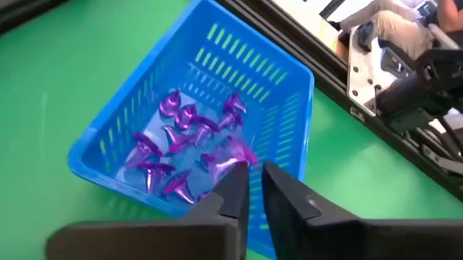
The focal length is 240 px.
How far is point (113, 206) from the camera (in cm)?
12.7
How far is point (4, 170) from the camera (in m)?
0.111
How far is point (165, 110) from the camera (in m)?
0.170
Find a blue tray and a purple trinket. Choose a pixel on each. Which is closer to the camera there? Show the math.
Blue tray: at (108, 141), depth ≈ 11.0 cm
Purple trinket: at (233, 153), depth ≈ 18.1 cm
Comparison: 11.0 < 18.1
Closer: blue tray
